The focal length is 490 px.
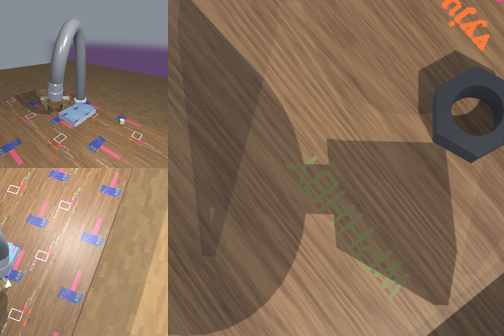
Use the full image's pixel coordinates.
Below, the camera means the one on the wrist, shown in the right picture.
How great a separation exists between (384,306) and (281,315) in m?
0.034

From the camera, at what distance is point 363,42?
6.88 inches

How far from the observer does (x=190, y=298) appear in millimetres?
168

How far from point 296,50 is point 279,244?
0.068 meters

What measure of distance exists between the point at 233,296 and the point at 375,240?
50 mm

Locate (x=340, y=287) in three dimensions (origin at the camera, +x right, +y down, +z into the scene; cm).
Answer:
(0.2, 4.0, 16.3)

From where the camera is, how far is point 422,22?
0.174 m

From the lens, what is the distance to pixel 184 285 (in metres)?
0.168

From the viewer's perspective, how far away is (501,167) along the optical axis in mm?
164

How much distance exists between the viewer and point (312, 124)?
0.172 metres

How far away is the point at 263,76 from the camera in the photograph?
0.177 metres

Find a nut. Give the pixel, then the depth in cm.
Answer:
(488, 93), 15.9 cm

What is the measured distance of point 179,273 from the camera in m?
0.169

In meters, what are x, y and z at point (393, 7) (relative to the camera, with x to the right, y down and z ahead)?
(0.021, -0.057, 0.176)
